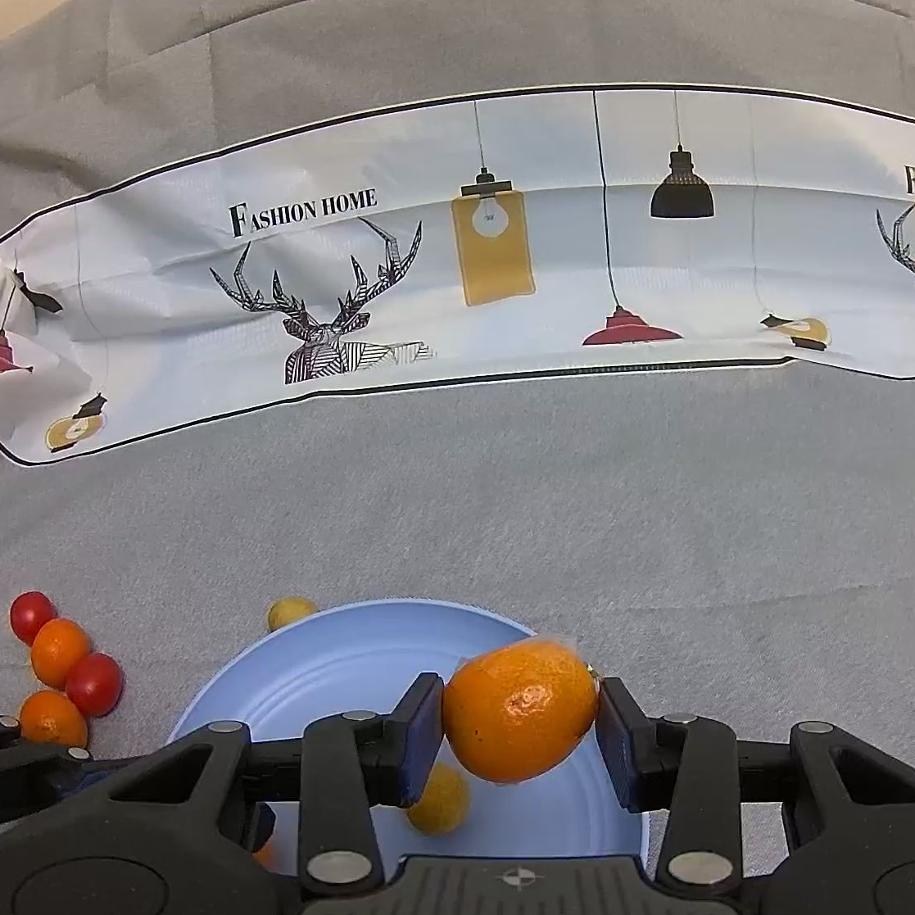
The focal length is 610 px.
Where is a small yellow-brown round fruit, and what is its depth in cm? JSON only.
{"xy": [443, 808], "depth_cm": 21.0}
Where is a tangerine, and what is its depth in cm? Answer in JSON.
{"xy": [47, 715], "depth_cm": 22.1}
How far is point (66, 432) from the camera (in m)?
0.435
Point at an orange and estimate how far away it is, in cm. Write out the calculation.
Position in the image: (516, 708)
Opposite edges: (496, 649), (545, 771)
Apparent size = sqrt((545 - 496)**2 + (771 - 649)**2) = 131 px
Actual size ~ 3.0 cm
Depth = focal length * actual size / apparent size = 610 * 3.0 / 131 = 14.0 cm
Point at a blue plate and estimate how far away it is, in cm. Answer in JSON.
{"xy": [356, 656], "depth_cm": 26.9}
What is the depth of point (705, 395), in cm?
40.7
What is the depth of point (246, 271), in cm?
45.7
